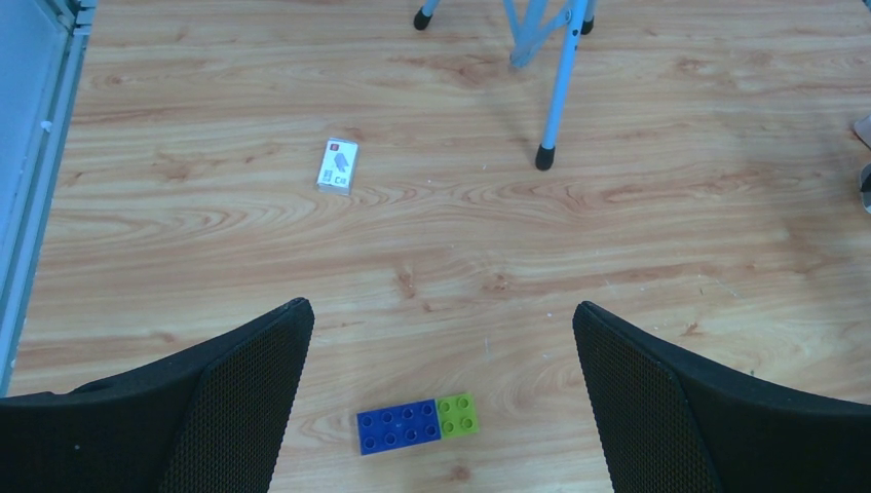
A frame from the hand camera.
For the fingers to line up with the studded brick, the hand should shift 0.020m to the left.
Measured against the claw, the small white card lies left.
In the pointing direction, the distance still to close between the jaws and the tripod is 0.315m.
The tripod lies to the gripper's right.
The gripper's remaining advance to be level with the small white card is 0.270m.
